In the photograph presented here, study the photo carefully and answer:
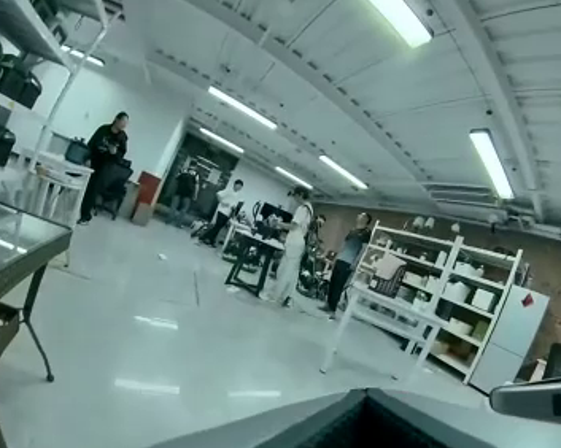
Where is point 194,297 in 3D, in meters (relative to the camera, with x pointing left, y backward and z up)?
(0.891, -2.425, -0.711)

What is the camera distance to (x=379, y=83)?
8.037 ft

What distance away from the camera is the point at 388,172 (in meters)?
4.455

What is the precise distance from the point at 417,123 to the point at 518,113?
1.307 metres

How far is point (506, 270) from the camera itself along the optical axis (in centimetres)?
242.8

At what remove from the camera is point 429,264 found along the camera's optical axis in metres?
3.293

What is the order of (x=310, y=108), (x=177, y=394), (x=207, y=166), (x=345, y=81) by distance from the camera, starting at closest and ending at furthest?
(x=177, y=394) → (x=345, y=81) → (x=310, y=108) → (x=207, y=166)

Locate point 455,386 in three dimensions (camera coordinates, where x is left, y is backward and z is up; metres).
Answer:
(-1.972, -1.894, -1.922)

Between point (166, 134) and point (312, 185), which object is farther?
point (312, 185)

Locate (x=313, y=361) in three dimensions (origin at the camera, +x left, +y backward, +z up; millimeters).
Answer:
(-237, -1868, -1187)

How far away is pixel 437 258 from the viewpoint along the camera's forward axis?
328.2 cm

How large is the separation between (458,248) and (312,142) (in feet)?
11.591

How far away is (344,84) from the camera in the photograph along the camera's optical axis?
111.21 inches

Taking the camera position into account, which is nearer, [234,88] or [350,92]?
[350,92]

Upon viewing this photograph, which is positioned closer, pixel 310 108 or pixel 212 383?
pixel 212 383

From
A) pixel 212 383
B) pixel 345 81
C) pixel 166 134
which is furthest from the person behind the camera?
pixel 166 134

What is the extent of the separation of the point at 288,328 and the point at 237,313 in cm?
56.9

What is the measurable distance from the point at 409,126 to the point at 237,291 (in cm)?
313.4

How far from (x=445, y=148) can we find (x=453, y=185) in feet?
2.474

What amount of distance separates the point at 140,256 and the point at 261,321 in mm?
1783

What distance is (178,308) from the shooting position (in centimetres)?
204.7

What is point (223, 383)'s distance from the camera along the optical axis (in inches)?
49.54

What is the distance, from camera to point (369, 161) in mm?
4474
